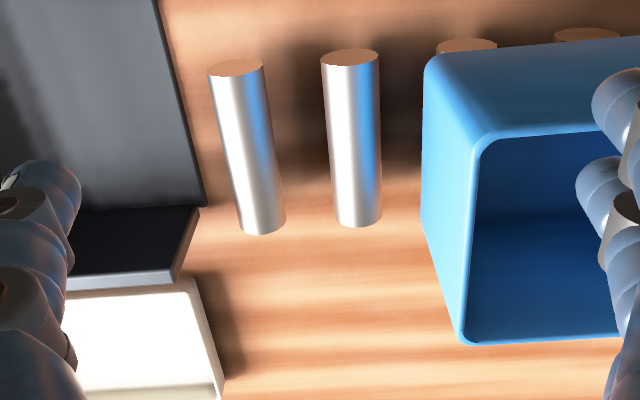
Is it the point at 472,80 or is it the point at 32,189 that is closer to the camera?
the point at 32,189

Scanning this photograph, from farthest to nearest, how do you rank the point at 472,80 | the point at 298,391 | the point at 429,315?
the point at 298,391 > the point at 429,315 > the point at 472,80

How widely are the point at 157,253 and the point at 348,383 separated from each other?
204 mm

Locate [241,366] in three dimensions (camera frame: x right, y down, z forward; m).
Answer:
(-0.059, 0.125, 0.369)

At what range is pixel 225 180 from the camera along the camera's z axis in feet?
0.926

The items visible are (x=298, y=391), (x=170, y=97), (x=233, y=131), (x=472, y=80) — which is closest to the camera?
(x=472, y=80)

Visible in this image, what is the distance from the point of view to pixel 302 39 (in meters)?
0.240

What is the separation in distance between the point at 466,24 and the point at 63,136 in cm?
21.5

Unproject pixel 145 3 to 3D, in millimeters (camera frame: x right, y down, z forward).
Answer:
(-81, -91, 228)

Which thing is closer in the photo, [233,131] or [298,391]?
[233,131]

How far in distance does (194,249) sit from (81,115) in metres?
0.102

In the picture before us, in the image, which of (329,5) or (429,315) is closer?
(329,5)

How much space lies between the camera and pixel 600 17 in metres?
0.235

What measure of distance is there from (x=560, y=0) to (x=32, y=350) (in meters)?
0.250

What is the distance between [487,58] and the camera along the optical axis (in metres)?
0.192

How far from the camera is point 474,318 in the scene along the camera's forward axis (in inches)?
7.68

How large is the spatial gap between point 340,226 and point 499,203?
3.78 inches

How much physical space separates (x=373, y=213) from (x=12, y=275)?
0.187 metres

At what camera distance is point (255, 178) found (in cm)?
23.9

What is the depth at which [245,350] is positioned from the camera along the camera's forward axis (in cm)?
35.9

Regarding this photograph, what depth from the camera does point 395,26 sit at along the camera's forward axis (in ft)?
0.776

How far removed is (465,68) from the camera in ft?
0.605

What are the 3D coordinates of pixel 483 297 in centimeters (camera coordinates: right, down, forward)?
(6.8, 4.0, 20.4)
